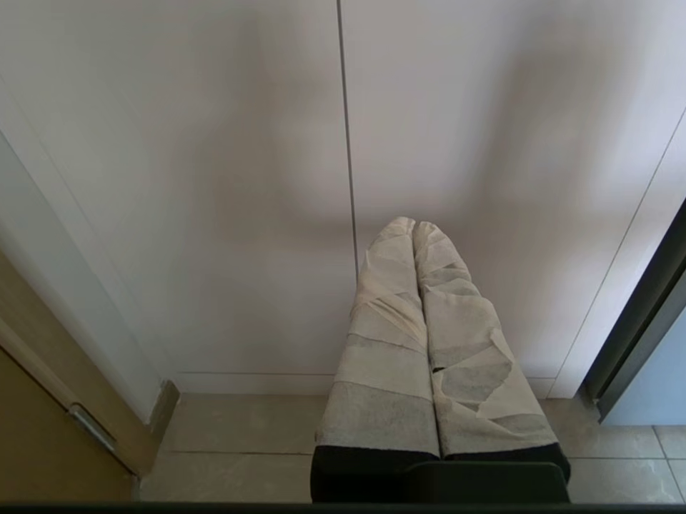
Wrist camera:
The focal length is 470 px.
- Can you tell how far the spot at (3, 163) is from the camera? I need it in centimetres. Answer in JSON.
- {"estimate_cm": 62.3}
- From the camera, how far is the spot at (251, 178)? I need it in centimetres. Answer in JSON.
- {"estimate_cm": 68.4}
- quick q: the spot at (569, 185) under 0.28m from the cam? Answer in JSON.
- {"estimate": false}
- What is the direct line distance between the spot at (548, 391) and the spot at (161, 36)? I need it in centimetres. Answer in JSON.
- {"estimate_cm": 105.7}
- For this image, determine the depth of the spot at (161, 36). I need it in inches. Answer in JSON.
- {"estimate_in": 21.5}
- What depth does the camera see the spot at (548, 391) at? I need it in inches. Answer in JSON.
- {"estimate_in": 42.7}
